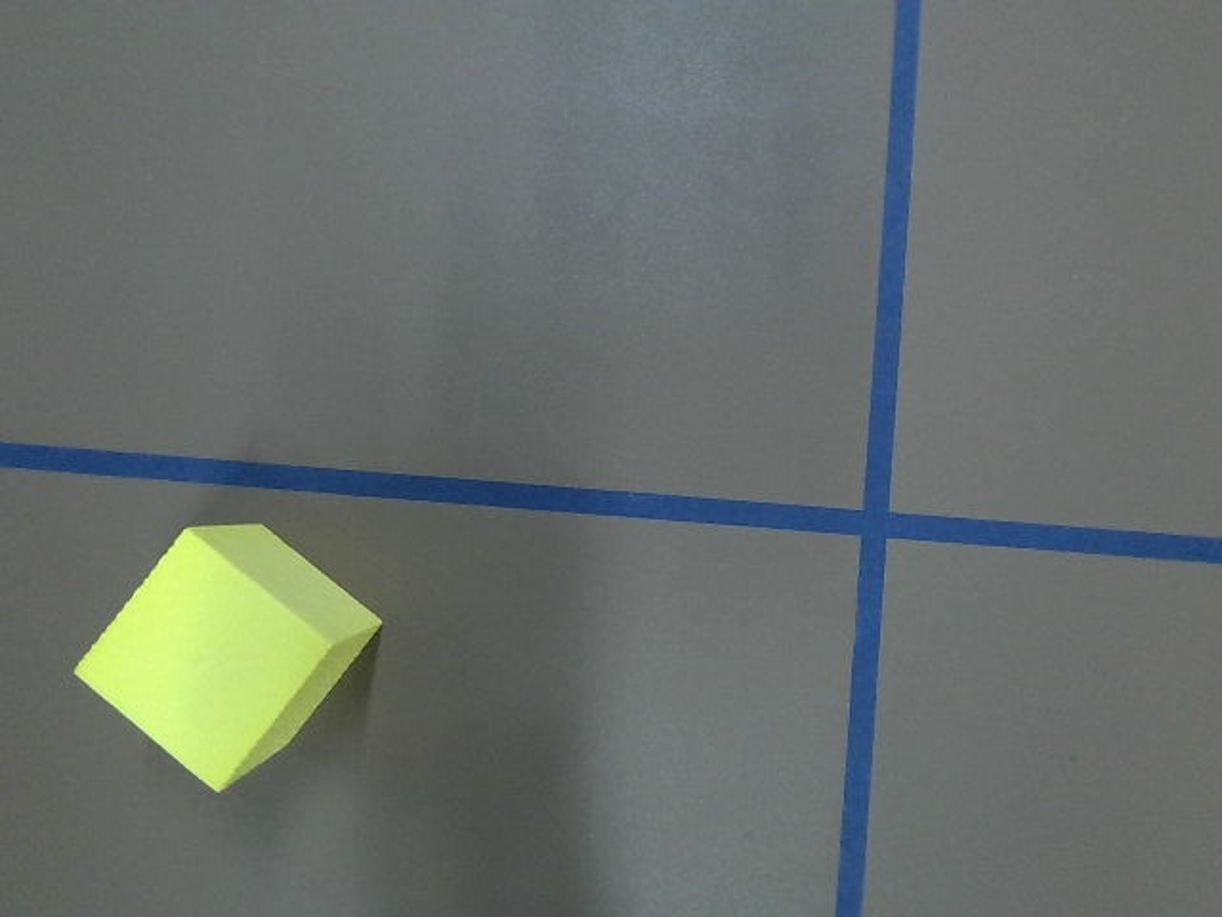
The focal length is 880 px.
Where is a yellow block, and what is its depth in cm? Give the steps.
Position in the image: (235, 639)
Edges: (153, 739), (300, 555)
Apparent span = sqrt((300 - 153)^2 + (739 - 555)^2) = 236 px
True span ≈ 7.9 cm
Depth = focal length * true span / apparent span = 880 * 7.9 / 236 = 29.5 cm
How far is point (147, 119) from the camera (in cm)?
35.6
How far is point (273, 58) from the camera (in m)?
0.356
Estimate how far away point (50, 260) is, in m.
0.354
